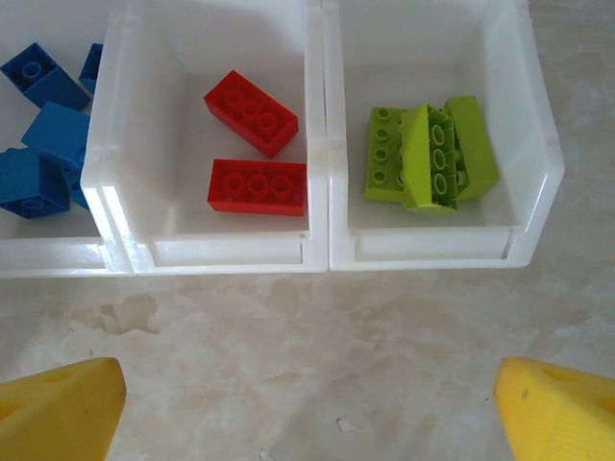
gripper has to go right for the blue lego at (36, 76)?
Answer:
no
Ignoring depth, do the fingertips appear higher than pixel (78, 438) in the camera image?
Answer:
yes
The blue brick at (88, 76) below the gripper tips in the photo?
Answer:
no
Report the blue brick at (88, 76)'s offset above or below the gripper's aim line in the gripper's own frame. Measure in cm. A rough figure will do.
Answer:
up: 6
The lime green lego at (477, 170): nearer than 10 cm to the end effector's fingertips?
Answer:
no
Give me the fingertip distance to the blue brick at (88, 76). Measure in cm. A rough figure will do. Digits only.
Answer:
27
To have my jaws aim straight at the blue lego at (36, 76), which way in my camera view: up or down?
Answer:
up
